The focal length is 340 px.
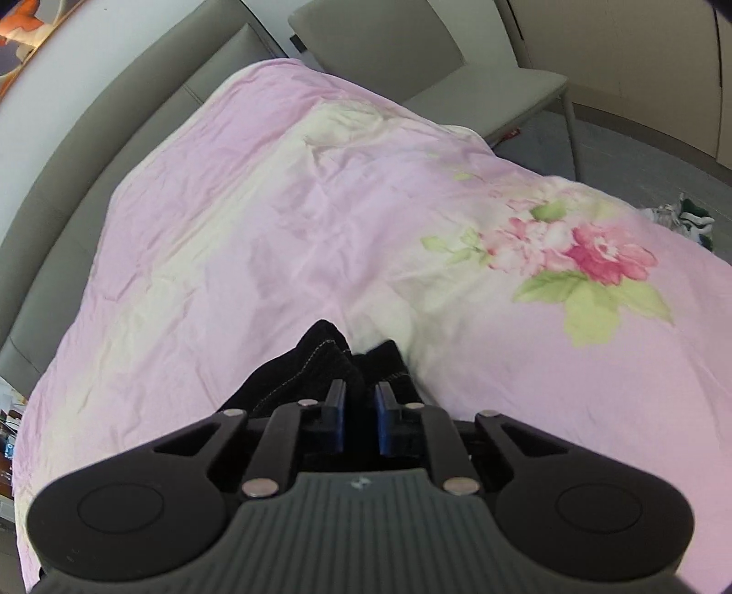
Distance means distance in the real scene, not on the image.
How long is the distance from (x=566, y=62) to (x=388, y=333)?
1.440 m

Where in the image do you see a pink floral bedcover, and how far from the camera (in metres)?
[320, 206], 0.416 metres

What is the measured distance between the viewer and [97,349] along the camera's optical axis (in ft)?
2.033

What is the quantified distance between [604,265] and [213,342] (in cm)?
40.1

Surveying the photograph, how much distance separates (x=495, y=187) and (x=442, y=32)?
89.1cm

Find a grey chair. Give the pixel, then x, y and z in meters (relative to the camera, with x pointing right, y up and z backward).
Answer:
(412, 60), at (0.147, 0.736, -0.809)

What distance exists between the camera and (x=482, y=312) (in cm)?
23.6

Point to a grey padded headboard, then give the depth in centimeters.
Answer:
(91, 151), 79.9 centimeters

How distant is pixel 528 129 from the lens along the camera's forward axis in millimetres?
1209

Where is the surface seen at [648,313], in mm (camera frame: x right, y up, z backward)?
(175, -4, -153)

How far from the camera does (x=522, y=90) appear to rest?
64.3cm

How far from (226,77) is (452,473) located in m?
1.222

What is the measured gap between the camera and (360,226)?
349 mm

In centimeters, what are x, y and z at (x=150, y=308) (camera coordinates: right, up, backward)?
(-40.4, -0.3, -55.4)

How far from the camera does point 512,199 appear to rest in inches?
11.62

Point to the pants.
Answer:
[320,361]

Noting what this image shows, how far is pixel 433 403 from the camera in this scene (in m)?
0.232

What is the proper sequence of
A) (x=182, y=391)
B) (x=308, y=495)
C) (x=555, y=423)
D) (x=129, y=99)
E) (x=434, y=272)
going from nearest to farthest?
(x=308, y=495), (x=555, y=423), (x=434, y=272), (x=182, y=391), (x=129, y=99)

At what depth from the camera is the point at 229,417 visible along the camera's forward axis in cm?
8.4

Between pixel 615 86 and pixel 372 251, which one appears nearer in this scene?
pixel 372 251

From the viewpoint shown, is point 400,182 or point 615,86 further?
point 615,86
